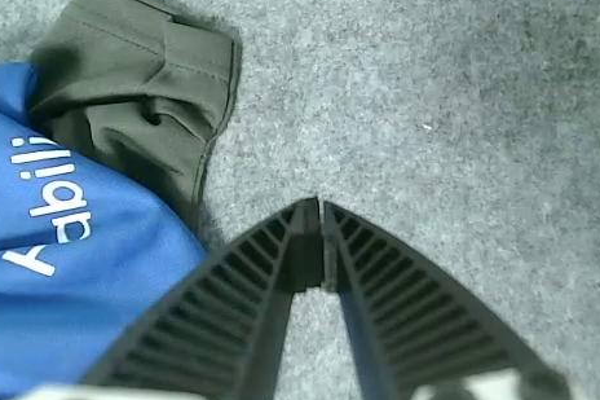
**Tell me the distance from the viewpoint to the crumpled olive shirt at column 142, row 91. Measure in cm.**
About 22.2 centimetres.

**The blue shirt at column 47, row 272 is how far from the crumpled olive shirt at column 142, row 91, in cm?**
About 7.1 centimetres.

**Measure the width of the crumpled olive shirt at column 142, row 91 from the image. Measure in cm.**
About 8.3 centimetres.

